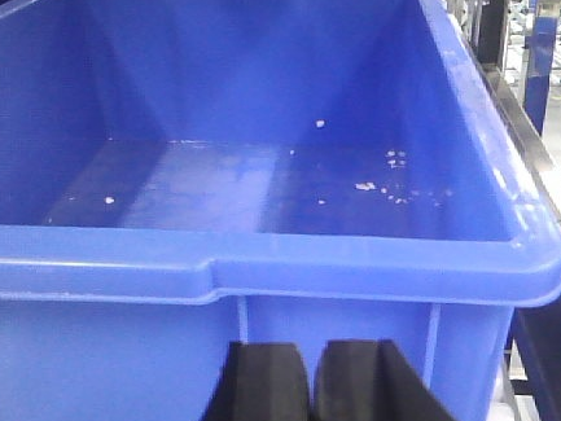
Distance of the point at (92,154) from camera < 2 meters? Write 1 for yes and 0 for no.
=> 1
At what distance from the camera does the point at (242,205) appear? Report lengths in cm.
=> 57.5 centimeters
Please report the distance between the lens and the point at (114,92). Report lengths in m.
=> 0.675 meters
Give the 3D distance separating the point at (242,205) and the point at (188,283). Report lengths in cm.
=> 36.9 centimeters
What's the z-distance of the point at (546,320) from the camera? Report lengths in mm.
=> 424 millimeters
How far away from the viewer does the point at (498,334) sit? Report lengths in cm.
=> 22.6 centimeters
